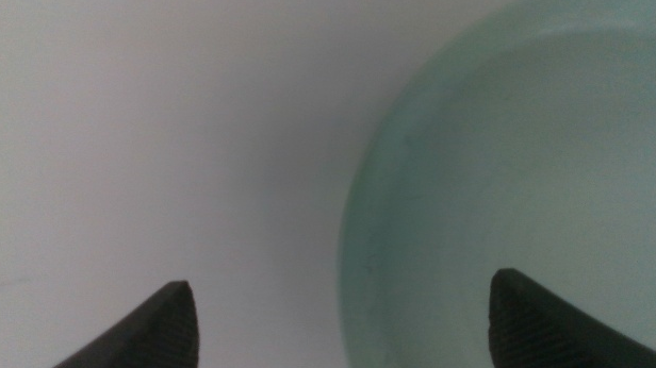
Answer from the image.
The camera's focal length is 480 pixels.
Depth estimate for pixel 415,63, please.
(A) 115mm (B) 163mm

B

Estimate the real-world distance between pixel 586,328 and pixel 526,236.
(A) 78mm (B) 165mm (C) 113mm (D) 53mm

A

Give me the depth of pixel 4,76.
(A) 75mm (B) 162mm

B

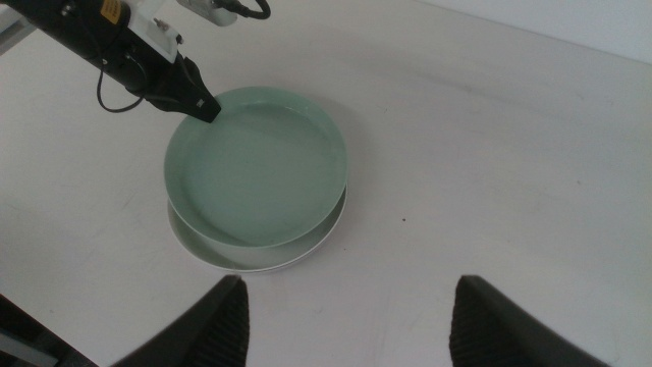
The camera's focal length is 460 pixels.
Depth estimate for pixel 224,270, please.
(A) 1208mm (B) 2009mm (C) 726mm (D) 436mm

D

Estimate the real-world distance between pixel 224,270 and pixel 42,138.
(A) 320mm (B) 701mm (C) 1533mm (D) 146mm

A

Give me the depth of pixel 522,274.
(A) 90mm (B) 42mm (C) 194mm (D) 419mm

D

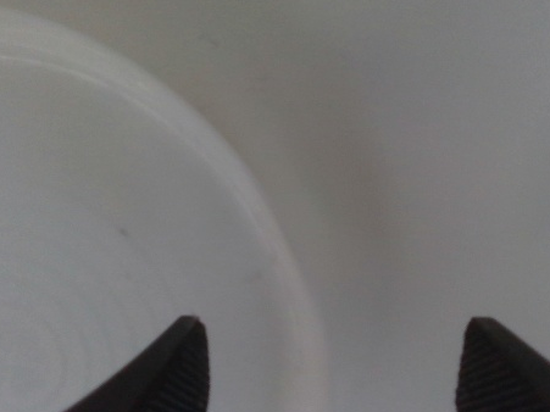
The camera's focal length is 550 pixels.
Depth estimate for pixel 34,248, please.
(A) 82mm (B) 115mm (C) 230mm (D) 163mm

D

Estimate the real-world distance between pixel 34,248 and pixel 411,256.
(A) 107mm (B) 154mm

A

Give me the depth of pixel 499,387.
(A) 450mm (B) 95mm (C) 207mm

B

